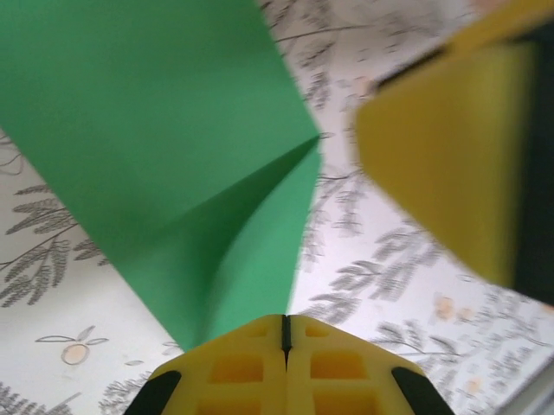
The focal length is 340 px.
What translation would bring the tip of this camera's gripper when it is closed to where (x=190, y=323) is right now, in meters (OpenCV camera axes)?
(-0.039, 0.014, 0.046)

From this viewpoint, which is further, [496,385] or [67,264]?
[496,385]

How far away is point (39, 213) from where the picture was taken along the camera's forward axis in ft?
0.38

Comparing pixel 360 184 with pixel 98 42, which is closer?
pixel 98 42

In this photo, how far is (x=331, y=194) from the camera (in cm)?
15.6

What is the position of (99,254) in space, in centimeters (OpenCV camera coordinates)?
(-6.6, 1.7, 12.3)

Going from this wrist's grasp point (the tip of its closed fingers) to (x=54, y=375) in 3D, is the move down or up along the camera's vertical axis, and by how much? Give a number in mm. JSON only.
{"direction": "down", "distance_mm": 28}

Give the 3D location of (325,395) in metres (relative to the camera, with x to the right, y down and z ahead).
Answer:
(0.008, 0.032, 0.057)

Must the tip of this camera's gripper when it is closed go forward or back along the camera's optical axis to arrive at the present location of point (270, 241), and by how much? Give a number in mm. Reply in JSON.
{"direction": "forward", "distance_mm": 52}

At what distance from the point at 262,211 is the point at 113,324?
73 millimetres

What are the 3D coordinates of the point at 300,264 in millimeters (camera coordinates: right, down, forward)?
(10, 26, 156)

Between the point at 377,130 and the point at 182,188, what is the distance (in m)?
0.09

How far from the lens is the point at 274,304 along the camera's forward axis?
151 mm

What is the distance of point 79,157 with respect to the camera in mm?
116

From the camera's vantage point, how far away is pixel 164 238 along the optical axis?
13.0 cm

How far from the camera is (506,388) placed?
0.762 feet

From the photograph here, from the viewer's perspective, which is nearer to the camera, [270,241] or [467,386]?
[270,241]

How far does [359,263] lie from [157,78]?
0.12 metres

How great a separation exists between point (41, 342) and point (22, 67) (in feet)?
0.31

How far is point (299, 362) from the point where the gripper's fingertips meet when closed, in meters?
0.03

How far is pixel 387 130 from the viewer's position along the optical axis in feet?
0.20

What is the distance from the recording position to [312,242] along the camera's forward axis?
15.6cm

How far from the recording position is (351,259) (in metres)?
0.17

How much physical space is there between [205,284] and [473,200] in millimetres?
113

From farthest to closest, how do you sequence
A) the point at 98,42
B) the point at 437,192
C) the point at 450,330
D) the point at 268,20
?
1. the point at 450,330
2. the point at 268,20
3. the point at 98,42
4. the point at 437,192

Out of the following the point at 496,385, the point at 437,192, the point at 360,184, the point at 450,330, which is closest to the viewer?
the point at 437,192

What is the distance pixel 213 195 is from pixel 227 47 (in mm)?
58
